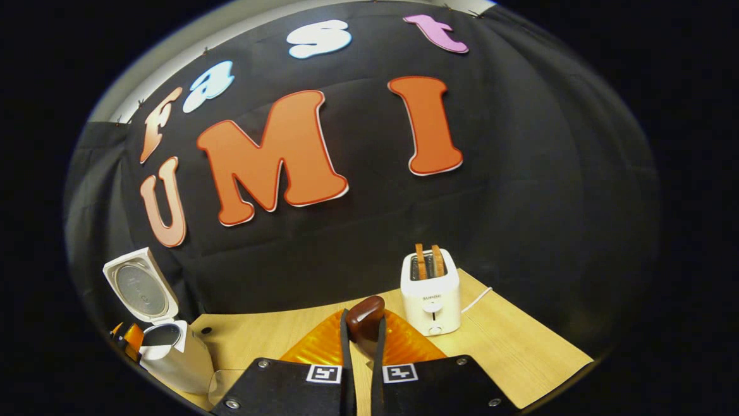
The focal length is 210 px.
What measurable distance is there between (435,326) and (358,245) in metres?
0.299

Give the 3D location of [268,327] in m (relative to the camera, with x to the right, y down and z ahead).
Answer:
(-0.319, 0.431, 0.475)

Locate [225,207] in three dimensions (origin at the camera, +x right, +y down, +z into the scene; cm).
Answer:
(-37.0, -0.9, 42.5)

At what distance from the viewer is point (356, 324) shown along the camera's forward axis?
4.05 inches

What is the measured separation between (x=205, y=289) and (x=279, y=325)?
0.301 meters

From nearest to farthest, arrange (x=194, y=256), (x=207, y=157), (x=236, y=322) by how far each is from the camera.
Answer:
(x=207, y=157) → (x=194, y=256) → (x=236, y=322)

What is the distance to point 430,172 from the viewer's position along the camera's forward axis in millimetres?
479

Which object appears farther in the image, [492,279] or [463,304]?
[492,279]

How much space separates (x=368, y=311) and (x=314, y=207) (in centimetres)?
38.5

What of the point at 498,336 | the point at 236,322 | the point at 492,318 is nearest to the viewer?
the point at 498,336

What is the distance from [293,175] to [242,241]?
25.2 centimetres

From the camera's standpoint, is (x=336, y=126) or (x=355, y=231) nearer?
(x=336, y=126)

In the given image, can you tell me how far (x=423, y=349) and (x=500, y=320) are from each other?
43.7cm

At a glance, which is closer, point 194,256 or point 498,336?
point 498,336

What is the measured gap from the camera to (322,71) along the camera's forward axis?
384 mm

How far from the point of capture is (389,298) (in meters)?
0.562

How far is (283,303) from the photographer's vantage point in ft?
1.785

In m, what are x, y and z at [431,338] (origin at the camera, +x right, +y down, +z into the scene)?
(0.146, 0.330, 0.348)

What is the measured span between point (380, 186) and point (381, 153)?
0.090 m

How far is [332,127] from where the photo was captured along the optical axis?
0.419 m

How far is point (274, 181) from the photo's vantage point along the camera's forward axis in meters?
0.430

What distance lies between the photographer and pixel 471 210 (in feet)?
1.751

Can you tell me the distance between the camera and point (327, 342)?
0.084 m
